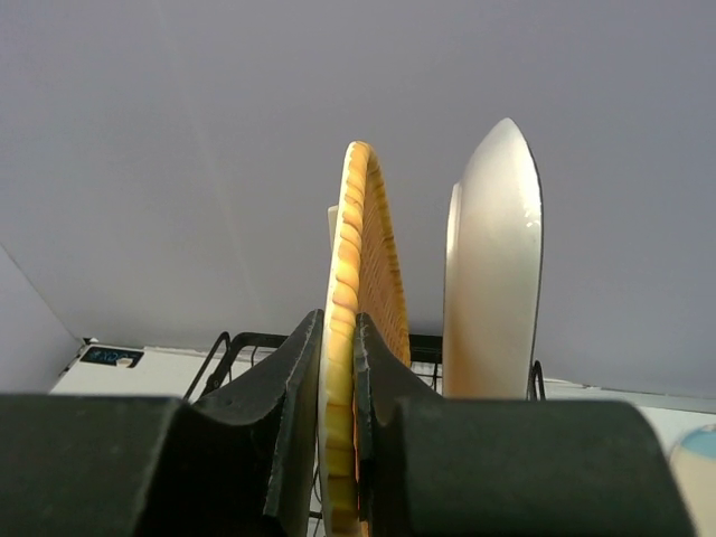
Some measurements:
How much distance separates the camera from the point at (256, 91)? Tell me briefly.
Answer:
The point at (256, 91) sits about 45.3 centimeters away.
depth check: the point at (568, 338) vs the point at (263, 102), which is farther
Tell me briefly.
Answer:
the point at (568, 338)
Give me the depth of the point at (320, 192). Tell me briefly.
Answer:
It's 51.8 centimeters away.
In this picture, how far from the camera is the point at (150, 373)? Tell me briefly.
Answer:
Approximately 70.0 centimeters.
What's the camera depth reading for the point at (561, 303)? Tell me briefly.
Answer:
Approximately 54.8 centimeters.
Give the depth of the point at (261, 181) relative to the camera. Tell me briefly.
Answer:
Close to 52.2 centimeters.
